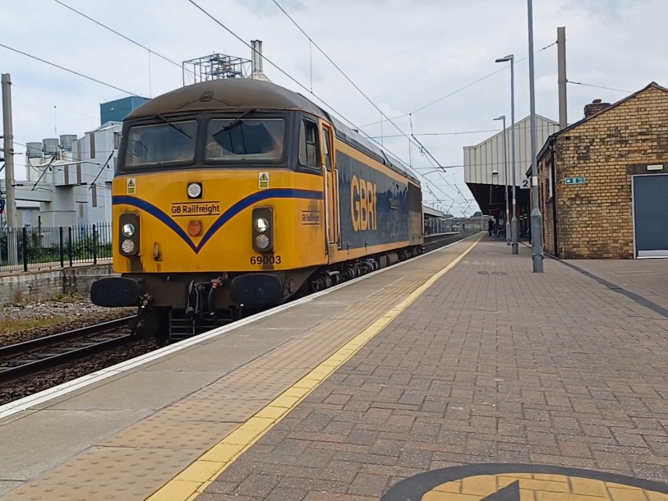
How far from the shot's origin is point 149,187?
9.52m

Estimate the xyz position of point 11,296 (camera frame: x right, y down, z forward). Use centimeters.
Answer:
(-796, 115, 1774)

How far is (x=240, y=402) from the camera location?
16.4ft

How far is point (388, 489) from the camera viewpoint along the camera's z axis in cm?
351

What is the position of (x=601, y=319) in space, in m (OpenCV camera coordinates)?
(3.26, 0.85, 9.13)

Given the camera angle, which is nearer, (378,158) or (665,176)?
(378,158)

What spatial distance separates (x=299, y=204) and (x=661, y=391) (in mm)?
5296

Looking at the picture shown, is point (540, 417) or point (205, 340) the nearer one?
point (540, 417)

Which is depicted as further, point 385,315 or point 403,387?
point 385,315

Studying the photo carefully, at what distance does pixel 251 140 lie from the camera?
9.61m

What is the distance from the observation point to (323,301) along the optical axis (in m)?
10.8

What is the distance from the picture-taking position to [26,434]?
4299 millimetres

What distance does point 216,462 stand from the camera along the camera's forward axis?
3811 mm

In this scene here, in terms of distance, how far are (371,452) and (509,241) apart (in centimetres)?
4124

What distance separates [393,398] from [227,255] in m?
4.63

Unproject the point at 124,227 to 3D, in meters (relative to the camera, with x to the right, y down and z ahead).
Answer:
(-2.77, -0.31, 9.56)

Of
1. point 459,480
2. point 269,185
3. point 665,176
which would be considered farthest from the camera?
point 665,176

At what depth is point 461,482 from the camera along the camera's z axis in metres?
3.63

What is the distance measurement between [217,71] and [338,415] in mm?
41865

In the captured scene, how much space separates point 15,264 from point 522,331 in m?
16.5

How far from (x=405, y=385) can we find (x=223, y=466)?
213 centimetres

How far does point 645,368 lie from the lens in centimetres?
624

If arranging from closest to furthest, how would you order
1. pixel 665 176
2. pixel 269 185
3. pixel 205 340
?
pixel 205 340 → pixel 269 185 → pixel 665 176
